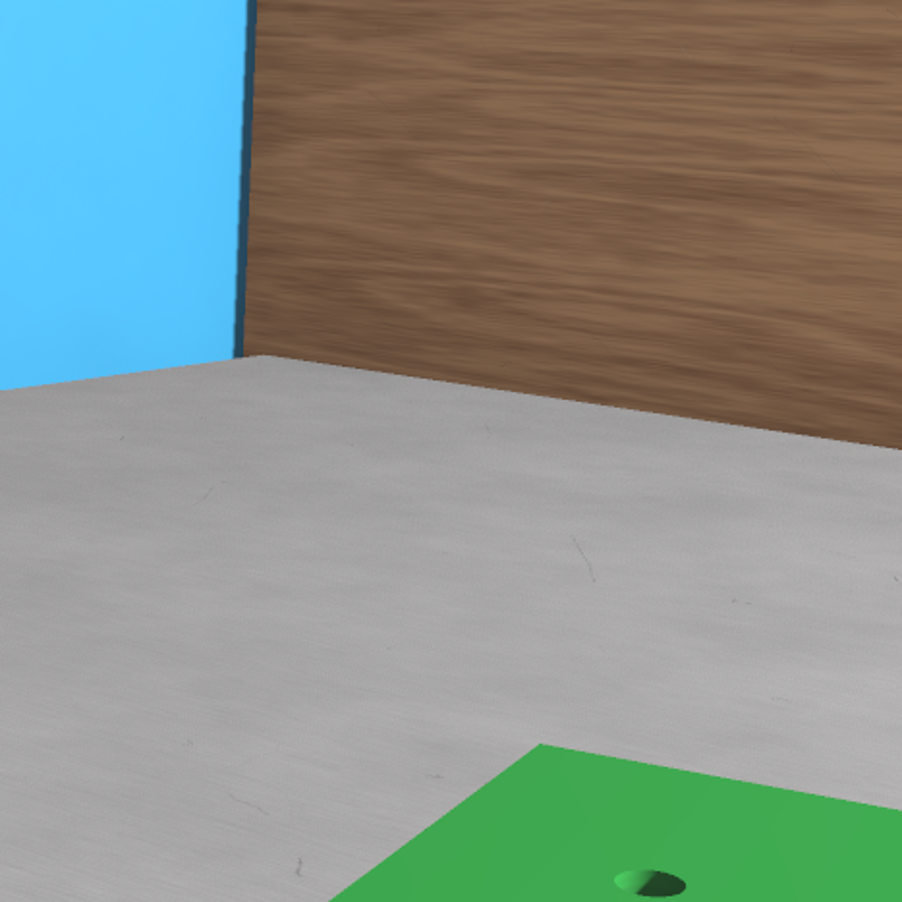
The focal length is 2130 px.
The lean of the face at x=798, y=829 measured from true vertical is 90°.
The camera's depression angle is 10°.
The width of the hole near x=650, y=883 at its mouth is 9 millimeters.
